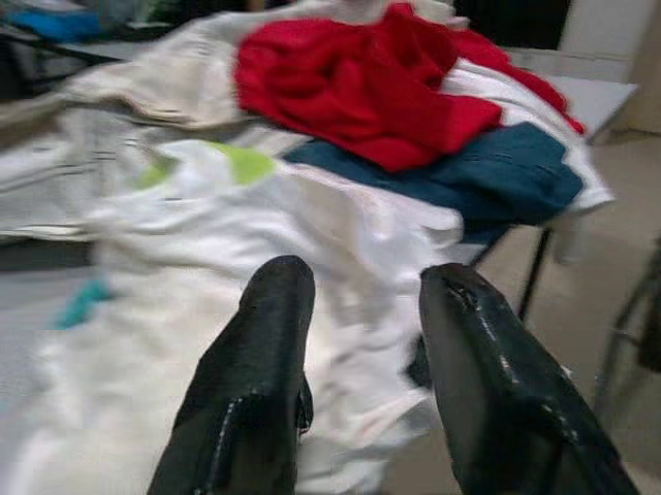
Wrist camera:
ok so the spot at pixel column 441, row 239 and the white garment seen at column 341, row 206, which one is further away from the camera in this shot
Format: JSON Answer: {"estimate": "spot at pixel column 441, row 239"}
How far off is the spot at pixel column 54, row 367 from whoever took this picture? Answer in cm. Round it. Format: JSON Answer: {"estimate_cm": 22}
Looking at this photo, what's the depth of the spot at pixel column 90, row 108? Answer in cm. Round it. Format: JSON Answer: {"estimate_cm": 34}
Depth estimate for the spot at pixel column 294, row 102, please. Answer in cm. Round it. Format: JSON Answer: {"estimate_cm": 35}
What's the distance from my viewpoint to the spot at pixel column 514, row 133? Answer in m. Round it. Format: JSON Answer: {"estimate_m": 0.32}
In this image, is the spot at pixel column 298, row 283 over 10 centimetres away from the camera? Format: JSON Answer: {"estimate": false}
